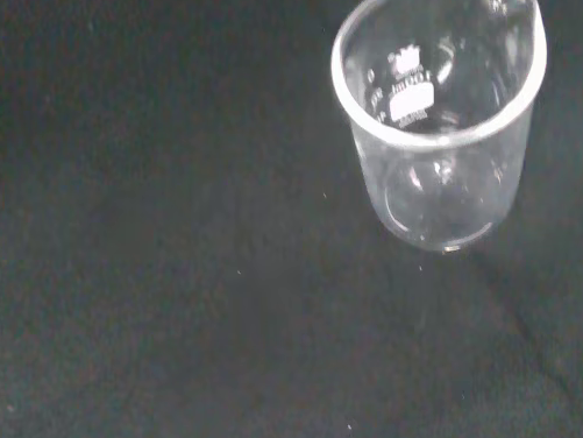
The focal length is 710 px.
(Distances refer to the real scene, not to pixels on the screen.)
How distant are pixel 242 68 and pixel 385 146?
0.12 m

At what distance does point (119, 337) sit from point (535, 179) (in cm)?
15.4

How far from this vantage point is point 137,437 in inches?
9.18

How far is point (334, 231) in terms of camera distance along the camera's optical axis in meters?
0.25

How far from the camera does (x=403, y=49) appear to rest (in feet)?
0.69

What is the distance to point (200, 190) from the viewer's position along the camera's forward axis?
26.9cm

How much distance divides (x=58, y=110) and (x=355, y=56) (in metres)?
0.15

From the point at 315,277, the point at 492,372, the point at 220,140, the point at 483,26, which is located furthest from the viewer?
the point at 220,140

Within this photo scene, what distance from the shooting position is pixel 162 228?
26.5 cm

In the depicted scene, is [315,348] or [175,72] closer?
[315,348]

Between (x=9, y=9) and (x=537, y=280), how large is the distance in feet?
0.84

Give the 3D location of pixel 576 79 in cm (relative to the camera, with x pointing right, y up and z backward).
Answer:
(10.2, 5.0, -25.6)

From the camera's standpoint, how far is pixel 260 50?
0.29 meters

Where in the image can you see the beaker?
(436, 113)

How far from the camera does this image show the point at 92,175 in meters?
0.28

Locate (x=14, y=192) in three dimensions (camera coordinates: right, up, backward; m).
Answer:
(-0.110, 0.010, -0.287)

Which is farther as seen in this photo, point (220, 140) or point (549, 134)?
point (220, 140)

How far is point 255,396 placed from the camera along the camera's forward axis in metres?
0.23
